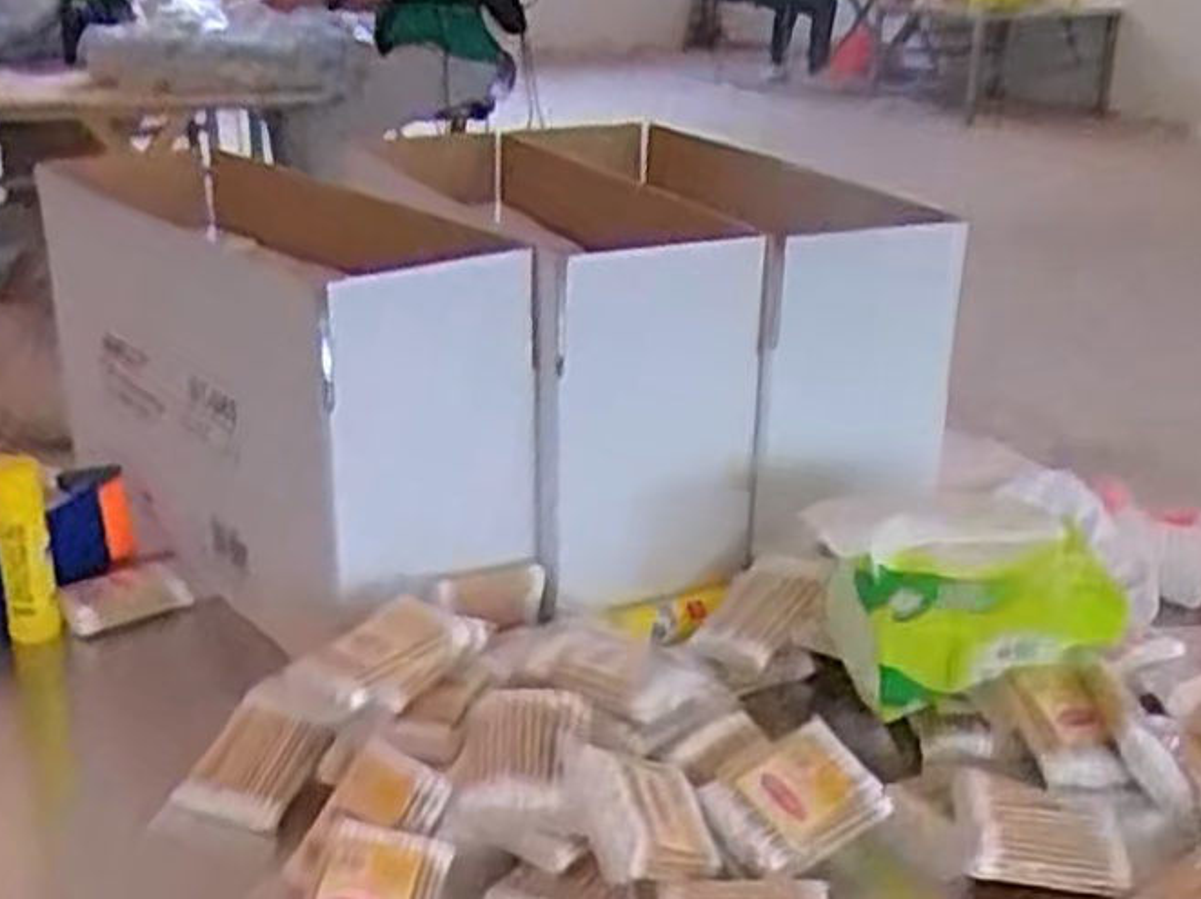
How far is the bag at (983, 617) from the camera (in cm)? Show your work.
Opposite edges: (825, 603), (1127, 603)
Physical size ≈ 15.7 cm
Size in the image = 1127 − 825 = 302 px
Focal length ≈ 1380 px
Depth = focal length × physical size / size in the image = 1380 × 15.7 / 302 = 71.7 cm
